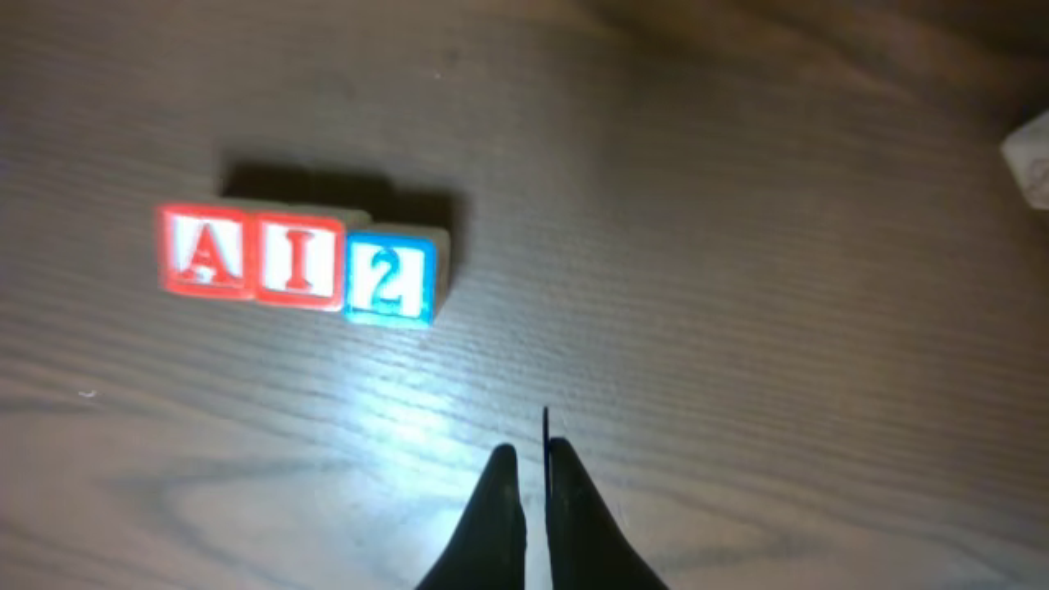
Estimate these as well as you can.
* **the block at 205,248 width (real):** 3.2 cm
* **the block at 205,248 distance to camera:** 17.1 cm
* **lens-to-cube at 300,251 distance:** 17.1 cm
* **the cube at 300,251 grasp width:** 2.8 cm
